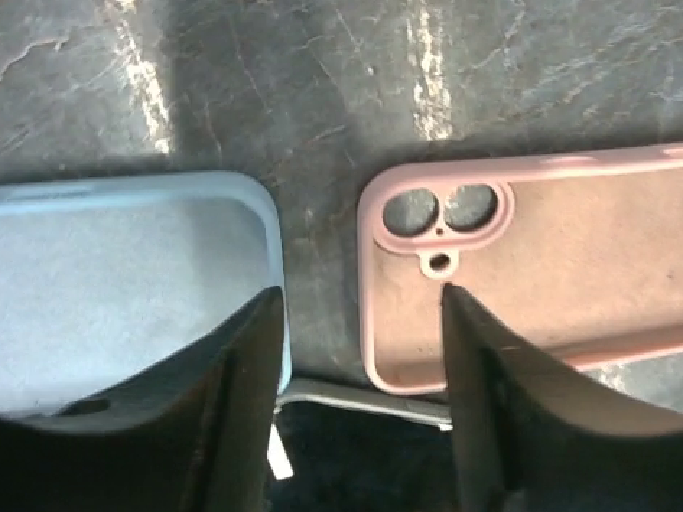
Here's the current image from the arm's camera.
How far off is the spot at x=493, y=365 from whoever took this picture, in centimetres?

About 9.4 cm.

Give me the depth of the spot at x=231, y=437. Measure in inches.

Depth: 3.8 in.

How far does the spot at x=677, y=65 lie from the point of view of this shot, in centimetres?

Roughly 15.1 cm.

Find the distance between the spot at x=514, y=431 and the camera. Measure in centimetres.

Its depth is about 7.5 cm.

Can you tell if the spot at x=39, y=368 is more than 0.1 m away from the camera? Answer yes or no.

Yes

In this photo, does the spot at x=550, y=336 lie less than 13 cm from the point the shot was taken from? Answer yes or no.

No

